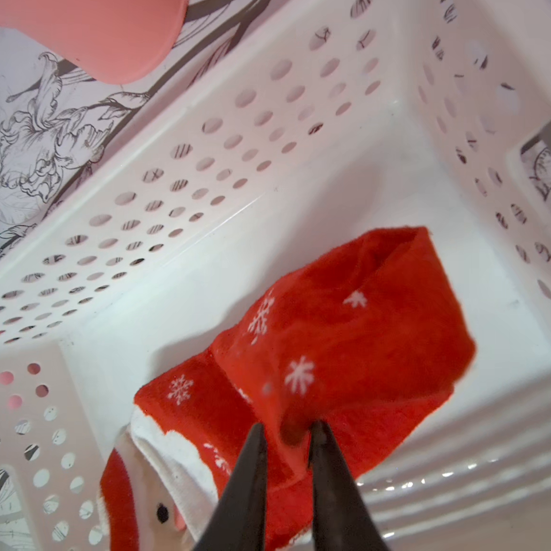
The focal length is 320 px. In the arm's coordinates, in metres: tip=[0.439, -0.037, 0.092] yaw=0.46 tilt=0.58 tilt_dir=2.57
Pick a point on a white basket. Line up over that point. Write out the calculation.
White basket: at (185, 176)
Where the gripper would land: (289, 442)
Offset right in the image: about -0.055 m
Offset up in the image: about 0.084 m
Image right, in the arm's axes = (cos(yaw), sin(yaw)) = (cos(0.46), sin(0.46)) = (0.896, 0.444)
Image up, in the arm's axes = (-sin(yaw), cos(yaw)) = (-0.444, 0.896)
Move = offset right * image right + offset up * image up = -0.055 * (0.896, 0.444) + 0.084 * (-0.444, 0.896) = (-0.087, 0.051) m
New position = tip + move = (0.439, -0.037) + (-0.087, 0.051) = (0.352, 0.014) m
Length of the move = sqrt((-0.087)^2 + 0.051^2) = 0.101 m
Lined up to begin with (within 0.02 m)? 0.101 >= 0.02, so no
